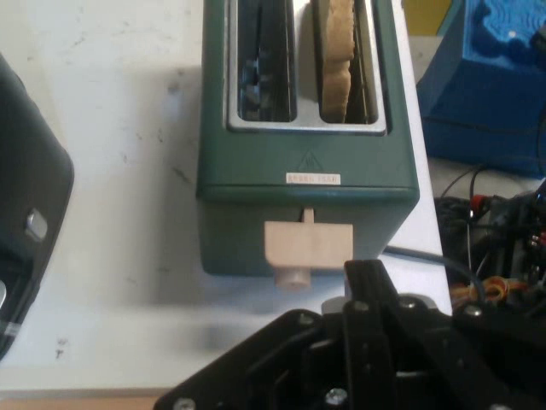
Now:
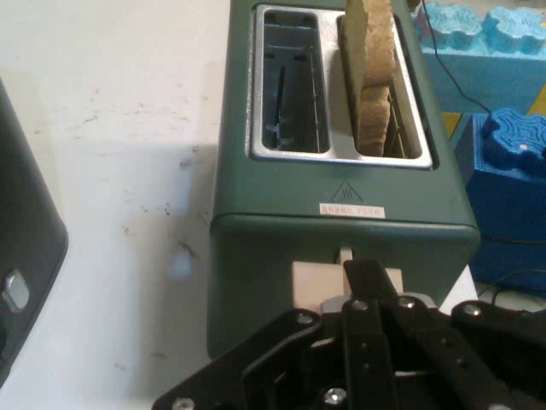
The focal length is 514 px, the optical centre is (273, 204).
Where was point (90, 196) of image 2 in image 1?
[87, 124]
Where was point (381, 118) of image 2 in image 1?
[343, 88]
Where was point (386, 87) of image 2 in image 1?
[347, 61]
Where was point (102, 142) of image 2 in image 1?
[93, 66]
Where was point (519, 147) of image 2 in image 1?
[508, 34]
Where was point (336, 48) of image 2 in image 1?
[308, 2]
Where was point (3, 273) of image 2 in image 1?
[24, 214]
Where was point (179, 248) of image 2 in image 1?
[174, 174]
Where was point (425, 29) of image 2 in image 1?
out of view
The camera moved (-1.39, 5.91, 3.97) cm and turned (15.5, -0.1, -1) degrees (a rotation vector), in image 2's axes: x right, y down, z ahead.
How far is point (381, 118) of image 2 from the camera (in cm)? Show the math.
Match in image 1: (343, 88)
Lens distortion: small
With the camera's turn undone = (343, 88) rotated by (-15.5, 0.1, 1) degrees = (343, 230)
Parallax in y = 230 - 118 = 112 px
Pixels from centre = 230 - 204 = 26 px
Depth = (focal length * move down - pixels from centre * move ahead) / parallax = (514 * 5.91 - 26 * 3.97) / 112 = (3037.74 - 103.22) / 112 = 2934.52 / 112 = 26.2 cm
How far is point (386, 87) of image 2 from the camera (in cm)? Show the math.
Match in image 1: (347, 61)
Lens distortion: small
With the camera's turn undone = (347, 61) rotated by (-15.5, 0.1, 1) degrees = (346, 205)
Parallax in y = 205 - 87 = 118 px
Pixels from centre = 205 - 204 = 1 px
Depth = (focal length * move down - pixels from centre * move ahead) / parallax = (514 * 5.91 - 1 * 3.97) / 118 = (3037.74 - 3.97) / 118 = 3033.77 / 118 = 25.7 cm
